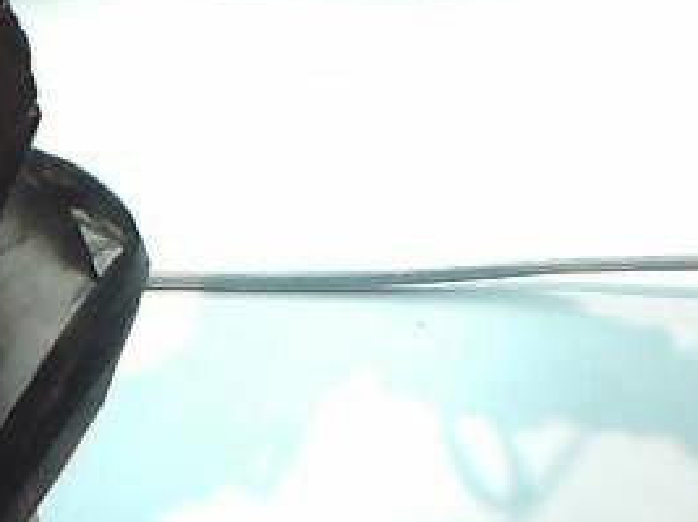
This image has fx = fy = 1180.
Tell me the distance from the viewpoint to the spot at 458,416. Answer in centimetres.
47.2 cm.
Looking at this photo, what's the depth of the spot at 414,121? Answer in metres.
0.611 m.
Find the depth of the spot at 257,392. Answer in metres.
0.485 m.
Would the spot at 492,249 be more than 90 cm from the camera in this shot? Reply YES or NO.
NO.
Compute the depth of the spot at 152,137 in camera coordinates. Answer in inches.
24.2 in.
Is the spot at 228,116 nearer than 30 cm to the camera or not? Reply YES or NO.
NO.
